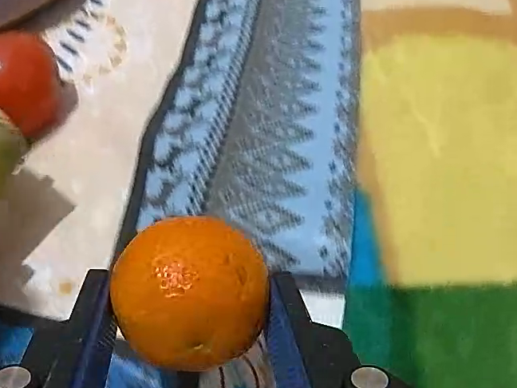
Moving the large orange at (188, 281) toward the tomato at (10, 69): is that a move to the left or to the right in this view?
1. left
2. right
1
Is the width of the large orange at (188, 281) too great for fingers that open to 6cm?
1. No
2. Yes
1
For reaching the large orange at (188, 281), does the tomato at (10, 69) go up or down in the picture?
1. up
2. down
2
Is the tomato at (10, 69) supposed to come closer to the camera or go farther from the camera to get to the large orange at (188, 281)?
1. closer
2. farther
1
